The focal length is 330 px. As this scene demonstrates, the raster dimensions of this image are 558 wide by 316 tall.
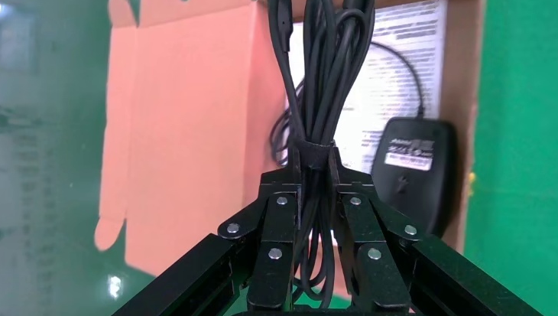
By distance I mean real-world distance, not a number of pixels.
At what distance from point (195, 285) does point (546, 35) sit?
23.7 cm

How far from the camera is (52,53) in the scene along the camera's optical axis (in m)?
0.58

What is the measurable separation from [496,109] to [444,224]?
0.271ft

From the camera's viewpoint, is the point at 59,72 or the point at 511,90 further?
the point at 59,72

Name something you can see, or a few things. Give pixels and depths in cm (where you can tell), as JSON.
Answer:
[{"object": "mouse", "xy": [414, 165], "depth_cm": 21.9}, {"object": "looped data cable", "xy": [322, 57]}]

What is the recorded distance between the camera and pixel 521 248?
0.20m

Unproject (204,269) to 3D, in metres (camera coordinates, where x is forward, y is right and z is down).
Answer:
(0.091, -0.020, 0.030)

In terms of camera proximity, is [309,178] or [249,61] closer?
[309,178]

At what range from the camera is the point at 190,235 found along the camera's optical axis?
351 mm

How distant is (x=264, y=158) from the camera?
0.32 metres

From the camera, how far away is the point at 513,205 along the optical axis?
206mm

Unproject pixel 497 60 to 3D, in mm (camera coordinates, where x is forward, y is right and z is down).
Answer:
(207, 142, -63)

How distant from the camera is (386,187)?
230mm

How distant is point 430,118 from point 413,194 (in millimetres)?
56

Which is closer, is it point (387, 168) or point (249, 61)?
point (387, 168)

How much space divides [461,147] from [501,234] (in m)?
0.06

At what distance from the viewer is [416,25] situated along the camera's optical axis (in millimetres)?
233

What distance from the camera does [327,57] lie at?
0.454ft
